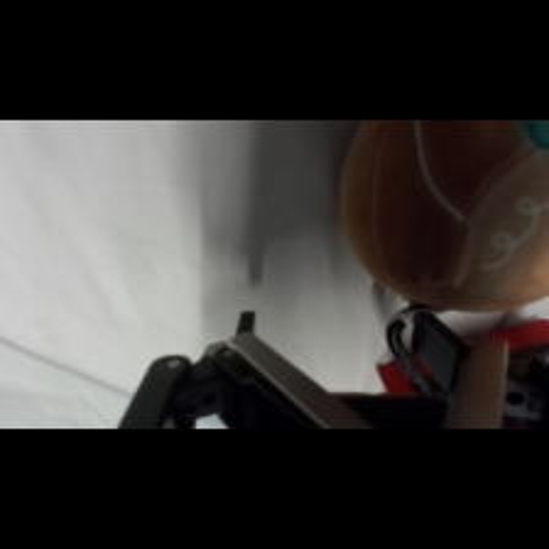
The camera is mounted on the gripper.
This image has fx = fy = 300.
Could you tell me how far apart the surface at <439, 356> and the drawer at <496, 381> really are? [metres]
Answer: 0.039 metres.
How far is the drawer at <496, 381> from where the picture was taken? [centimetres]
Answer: 8.5 centimetres.
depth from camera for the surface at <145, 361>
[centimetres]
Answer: 21.1 centimetres.
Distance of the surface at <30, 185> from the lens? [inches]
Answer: 6.2 inches.
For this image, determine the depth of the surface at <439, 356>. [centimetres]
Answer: 12.3 centimetres.
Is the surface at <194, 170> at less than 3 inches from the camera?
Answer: Nope.
